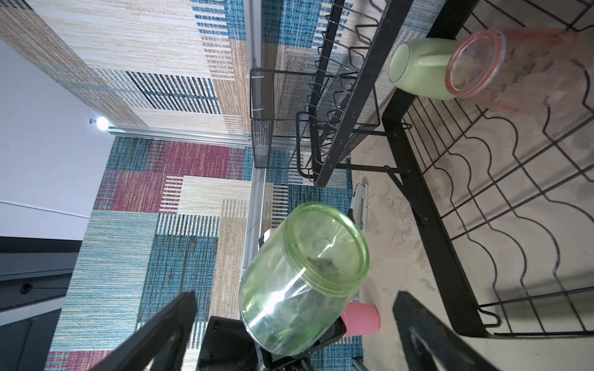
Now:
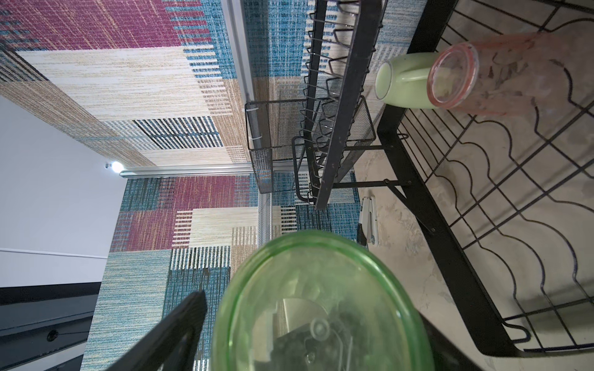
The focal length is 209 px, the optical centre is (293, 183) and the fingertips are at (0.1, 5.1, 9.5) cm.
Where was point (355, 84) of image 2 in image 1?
[382, 53]
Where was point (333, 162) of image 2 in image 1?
[343, 138]
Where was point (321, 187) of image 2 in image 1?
[325, 163]
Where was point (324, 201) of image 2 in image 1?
[325, 179]
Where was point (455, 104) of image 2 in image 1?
[472, 94]
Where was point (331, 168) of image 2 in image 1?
[339, 145]
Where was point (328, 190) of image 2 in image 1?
[332, 167]
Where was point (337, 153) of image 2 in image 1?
[348, 128]
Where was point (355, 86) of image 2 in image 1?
[380, 56]
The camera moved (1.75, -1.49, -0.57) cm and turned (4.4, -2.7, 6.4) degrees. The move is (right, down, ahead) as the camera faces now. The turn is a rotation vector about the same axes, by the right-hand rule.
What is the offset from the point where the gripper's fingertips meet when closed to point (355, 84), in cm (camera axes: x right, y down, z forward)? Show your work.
In image 1: (382, 53)
Lens distortion: small
With the camera's turn undone = (382, 53) rotated by (-4.4, 2.7, -6.4) degrees = (376, 63)
Disparity in x = 376 - 355 = 21 px
Pixels from centre = 376 - 293 = 83 px
Depth = (focal length * move right - pixels from centre * move ahead) / disparity = (209 * 1.75 - 83 * (-0.57)) / 21 = (365.75 - (-47.31)) / 21 = 413.06 / 21 = 19.7 cm
Right of the camera ~ 5.9 cm
Down from the camera ~ -8.7 cm
From the fingertips = (right, down, depth) - fingertips = (5.9, -8.7, 19.7) - (0.1, 5.1, 9.5) = (5.8, -13.8, 10.2) cm
Between the fingers? no
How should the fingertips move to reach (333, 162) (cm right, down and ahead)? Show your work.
In image 1: (343, 138)
Lens distortion: small
With the camera's turn undone = (343, 138) rotated by (-4.4, 2.7, -6.4) degrees = (348, 148)
Disparity in x = 348 - 333 = 15 px
Pixels from centre = 348 - 293 = 55 px
Depth = (focal length * move right - pixels from centre * move ahead) / disparity = (209 * 1.75 - 55 * (-0.57)) / 15 = (365.75 - (-31.35)) / 15 = 397.1 / 15 = 26.5 cm
Right of the camera ~ 5.1 cm
Down from the camera ~ -2.5 cm
From the fingertips = (right, down, depth) - fingertips = (5.1, -2.5, 26.5) - (0.1, 5.1, 9.5) = (5.0, -7.6, 17.0) cm
Between the fingers? no
